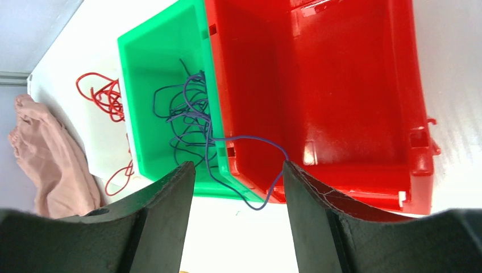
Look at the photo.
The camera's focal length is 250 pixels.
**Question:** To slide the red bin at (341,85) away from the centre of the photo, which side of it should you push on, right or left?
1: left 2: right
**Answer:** 1

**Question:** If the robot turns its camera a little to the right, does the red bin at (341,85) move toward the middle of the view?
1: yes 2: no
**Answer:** 1

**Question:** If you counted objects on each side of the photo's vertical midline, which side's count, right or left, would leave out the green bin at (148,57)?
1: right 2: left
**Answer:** 1

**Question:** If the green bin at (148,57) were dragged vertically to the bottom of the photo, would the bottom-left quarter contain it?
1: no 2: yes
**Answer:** 2

